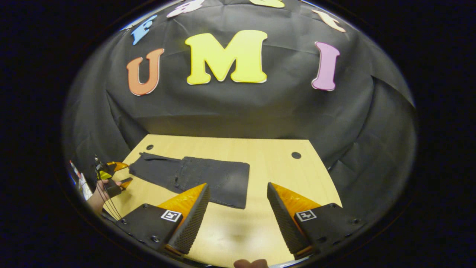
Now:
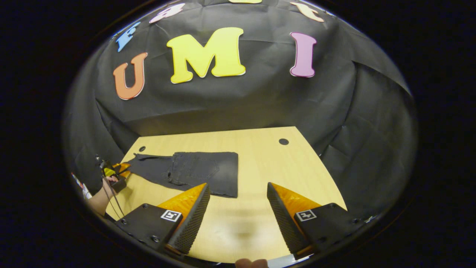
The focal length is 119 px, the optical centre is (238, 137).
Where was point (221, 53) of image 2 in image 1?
[242, 57]
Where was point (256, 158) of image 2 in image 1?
[267, 171]
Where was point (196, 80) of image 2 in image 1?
[214, 83]
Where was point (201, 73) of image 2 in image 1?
[219, 77]
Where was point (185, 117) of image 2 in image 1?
[198, 121]
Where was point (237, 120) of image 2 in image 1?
[252, 129]
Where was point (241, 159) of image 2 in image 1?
[252, 170]
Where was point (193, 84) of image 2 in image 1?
[210, 87]
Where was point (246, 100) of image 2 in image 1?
[264, 109]
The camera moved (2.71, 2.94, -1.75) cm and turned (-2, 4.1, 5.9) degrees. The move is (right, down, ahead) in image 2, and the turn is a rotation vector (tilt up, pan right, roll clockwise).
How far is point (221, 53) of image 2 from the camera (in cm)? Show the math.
Same point in image 1: (242, 57)
Lens distortion: too large to triangulate
Estimated depth ≈ 37.2 cm
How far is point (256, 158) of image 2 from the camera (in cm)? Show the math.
Same point in image 1: (267, 171)
Lens distortion: too large to triangulate
Estimated depth ≈ 51.9 cm
